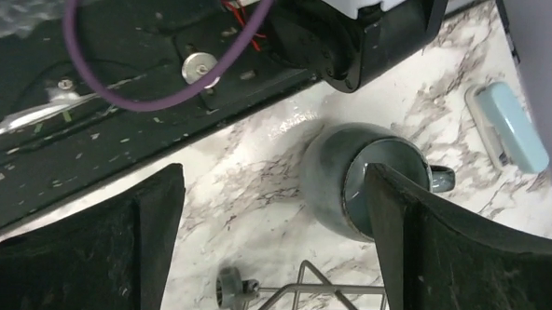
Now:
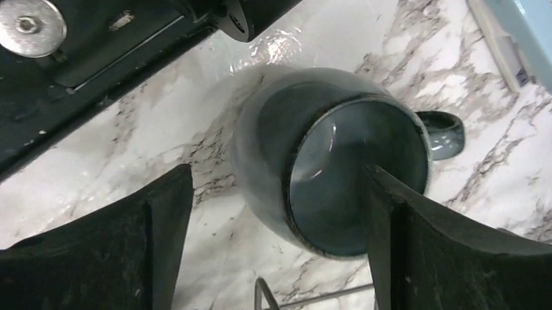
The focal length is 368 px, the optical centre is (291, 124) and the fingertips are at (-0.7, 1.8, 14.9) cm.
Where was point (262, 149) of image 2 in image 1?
[330, 160]
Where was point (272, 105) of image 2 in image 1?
[335, 138]
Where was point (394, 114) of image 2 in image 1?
[410, 153]
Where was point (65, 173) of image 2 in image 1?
[192, 164]
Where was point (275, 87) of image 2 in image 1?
[335, 130]
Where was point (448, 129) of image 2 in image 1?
[444, 173]
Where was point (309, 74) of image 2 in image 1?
[357, 124]
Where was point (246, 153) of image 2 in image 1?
[314, 167]
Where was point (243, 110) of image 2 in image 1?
[310, 144]
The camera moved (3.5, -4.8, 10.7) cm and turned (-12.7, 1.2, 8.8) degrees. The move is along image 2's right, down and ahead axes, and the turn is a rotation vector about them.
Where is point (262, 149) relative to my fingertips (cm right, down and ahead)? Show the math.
Same point in image 1: (330, 160)
Lens distortion: small
With the camera's turn undone = (330, 160) rotated by (12.7, -1.2, -8.8) degrees = (321, 73)
Parallax in y = 73 − 149 = -76 px
Pixels from centre = 73 − 124 = -51 px
Depth = (focal length × move down − pixels from centre × move ahead) ÷ parallax = (368 × (-4.8) − (-51) × 10.7) ÷ (-76) = (-1766.4 − (-545.7)) ÷ (-76) = -1220.7 ÷ (-76) = 16.1 cm
Right of the camera = (x − centre x) × depth ÷ focal length = (262 − 291) × 16.1 ÷ 368 = -1.3 cm
Down from the camera = (y − centre y) × depth ÷ focal length = (149 − 124) × 16.1 ÷ 368 = 1.1 cm
Offset = (right, down, depth) − fingertips = (-1.3, 1.1, 16.1) − (-0.7, 1.8, 14.9) = (-0.6, -0.7, 1.2) cm
Would the fingertips close on that exact spot? maybe
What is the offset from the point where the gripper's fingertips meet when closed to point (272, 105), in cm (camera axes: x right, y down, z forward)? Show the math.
Same point in image 1: (335, 138)
Lens distortion: small
With the camera's turn undone = (335, 138) rotated by (12.7, -1.2, -8.8) degrees = (323, 50)
Parallax in y = 50 − 105 = -55 px
Pixels from centre = 50 − 124 = -74 px
Depth = (focal length × move down − pixels from centre × move ahead) ÷ parallax = (368 × (-4.8) − (-74) × 10.7) ÷ (-55) = (-1766.4 − (-791.8)) ÷ (-55) = -974.6 ÷ (-55) = 17.7 cm
Right of the camera = (x − centre x) × depth ÷ focal length = (272 − 291) × 17.7 ÷ 368 = -0.9 cm
Down from the camera = (y − centre y) × depth ÷ focal length = (105 − 124) × 17.7 ÷ 368 = -0.9 cm
Offset = (right, down, depth) − fingertips = (-0.9, -0.9, 17.7) − (-0.7, 1.8, 14.9) = (-0.2, -2.7, 2.8) cm
Would the fingertips close on that exact spot? no
